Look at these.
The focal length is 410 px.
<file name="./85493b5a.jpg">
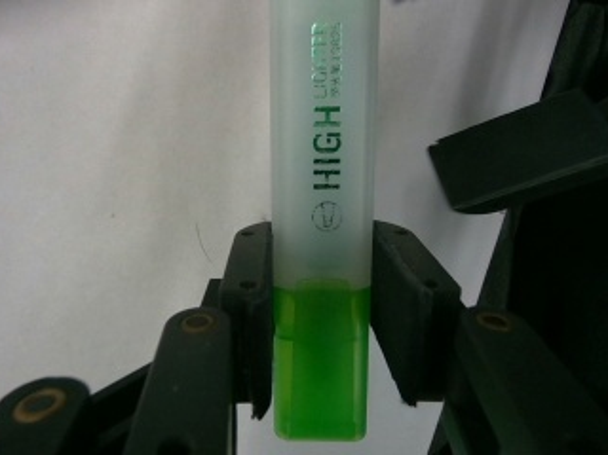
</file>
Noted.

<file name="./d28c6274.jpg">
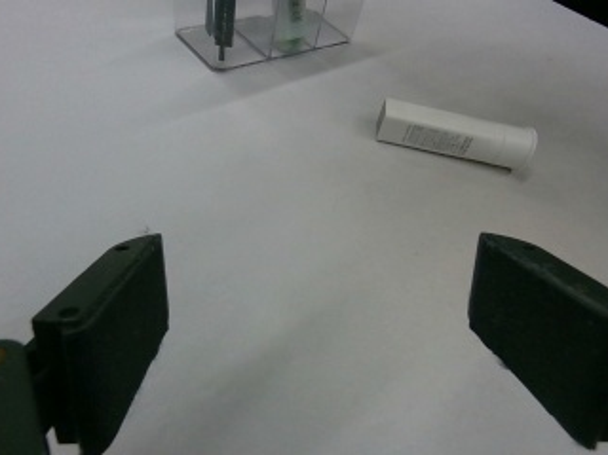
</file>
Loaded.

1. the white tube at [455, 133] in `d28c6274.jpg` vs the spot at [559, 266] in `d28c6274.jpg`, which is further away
The white tube at [455, 133] in `d28c6274.jpg`
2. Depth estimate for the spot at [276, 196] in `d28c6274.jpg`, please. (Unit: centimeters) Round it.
20 cm
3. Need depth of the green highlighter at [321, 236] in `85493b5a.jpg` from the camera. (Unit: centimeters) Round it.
8 cm
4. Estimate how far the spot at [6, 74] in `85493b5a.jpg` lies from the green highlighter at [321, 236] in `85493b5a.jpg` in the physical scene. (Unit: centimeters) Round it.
13 cm
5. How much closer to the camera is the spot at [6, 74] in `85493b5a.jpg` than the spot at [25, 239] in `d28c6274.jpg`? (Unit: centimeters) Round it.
3 cm
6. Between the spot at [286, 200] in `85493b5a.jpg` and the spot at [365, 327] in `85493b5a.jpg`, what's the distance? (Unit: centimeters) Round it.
3 cm
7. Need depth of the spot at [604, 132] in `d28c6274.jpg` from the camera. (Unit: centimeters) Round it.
32 cm
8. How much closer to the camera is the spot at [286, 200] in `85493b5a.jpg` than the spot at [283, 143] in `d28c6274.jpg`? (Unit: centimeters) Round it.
15 cm
